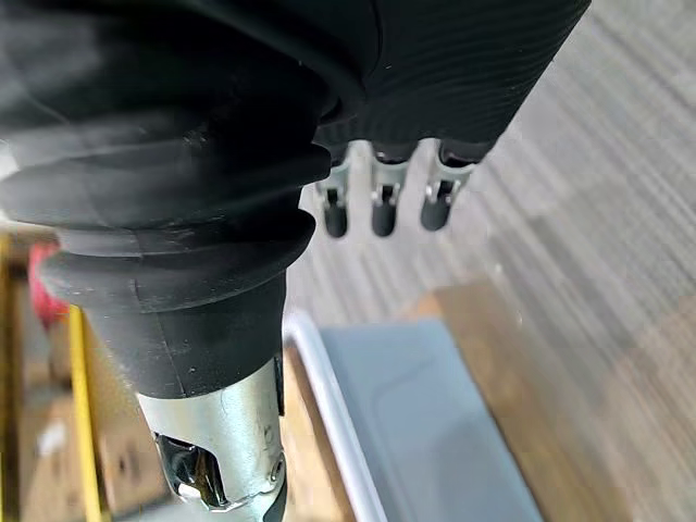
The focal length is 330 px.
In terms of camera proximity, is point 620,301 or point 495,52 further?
point 620,301

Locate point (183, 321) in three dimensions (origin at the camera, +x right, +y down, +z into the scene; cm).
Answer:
(-2.9, 0.9, 6.2)

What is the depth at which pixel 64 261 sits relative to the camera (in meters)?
0.055

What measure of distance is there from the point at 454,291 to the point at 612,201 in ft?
1.113

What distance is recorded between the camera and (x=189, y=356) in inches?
2.63

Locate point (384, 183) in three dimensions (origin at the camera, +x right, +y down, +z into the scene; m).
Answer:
(0.023, -0.046, 0.168)

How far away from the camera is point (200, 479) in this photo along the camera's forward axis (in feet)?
0.274

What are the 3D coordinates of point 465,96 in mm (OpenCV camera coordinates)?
(30, -42, 77)

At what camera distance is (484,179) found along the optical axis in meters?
0.666

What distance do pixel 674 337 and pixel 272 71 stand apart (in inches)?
26.26

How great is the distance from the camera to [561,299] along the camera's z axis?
0.586 m

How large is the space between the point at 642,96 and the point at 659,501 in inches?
24.71

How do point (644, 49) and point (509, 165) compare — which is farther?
point (509, 165)

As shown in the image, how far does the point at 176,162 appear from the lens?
45 mm

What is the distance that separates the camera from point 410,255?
852 millimetres

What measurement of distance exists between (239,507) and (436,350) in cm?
64.0

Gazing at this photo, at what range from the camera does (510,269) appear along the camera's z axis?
65.0cm

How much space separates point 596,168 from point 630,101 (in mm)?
97

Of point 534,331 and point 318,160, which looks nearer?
point 318,160

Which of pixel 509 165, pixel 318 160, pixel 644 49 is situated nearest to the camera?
pixel 318 160

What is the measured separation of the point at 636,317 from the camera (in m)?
0.504

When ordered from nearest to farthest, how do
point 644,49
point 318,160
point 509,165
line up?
1. point 318,160
2. point 644,49
3. point 509,165

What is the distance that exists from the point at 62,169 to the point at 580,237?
2.208 ft
